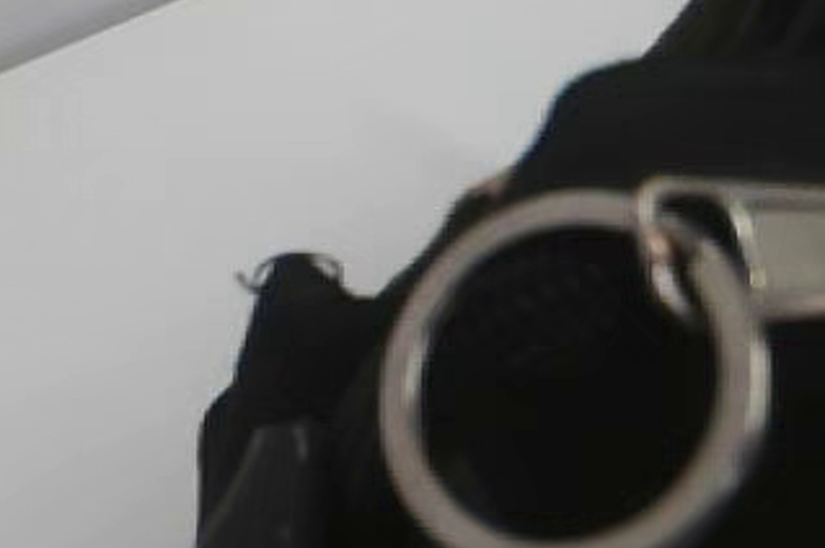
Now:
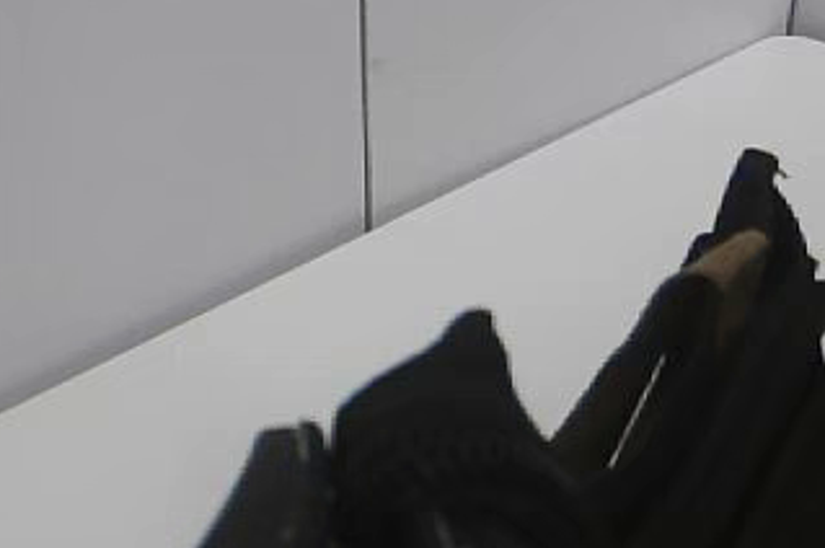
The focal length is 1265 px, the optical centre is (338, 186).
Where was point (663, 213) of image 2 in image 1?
out of view
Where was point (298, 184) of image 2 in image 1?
out of view
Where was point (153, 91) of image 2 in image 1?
out of view
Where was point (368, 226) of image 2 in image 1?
out of view
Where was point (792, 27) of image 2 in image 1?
out of view
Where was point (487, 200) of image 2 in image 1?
out of view
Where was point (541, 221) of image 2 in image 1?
out of view
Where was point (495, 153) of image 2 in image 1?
out of view
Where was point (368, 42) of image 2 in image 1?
out of view
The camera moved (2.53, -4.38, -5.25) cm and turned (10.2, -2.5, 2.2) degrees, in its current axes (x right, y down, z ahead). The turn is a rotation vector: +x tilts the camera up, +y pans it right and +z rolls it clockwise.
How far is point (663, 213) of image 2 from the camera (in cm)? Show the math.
In image 1: out of view, so can't triangulate
Depth ≈ 65.0 cm
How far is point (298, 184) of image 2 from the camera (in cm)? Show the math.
In image 1: out of view, so can't triangulate
Depth ≈ 61.7 cm
